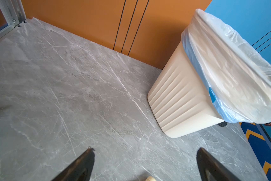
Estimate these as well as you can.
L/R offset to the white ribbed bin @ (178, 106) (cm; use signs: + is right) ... 9
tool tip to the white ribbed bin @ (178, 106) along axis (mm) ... 186
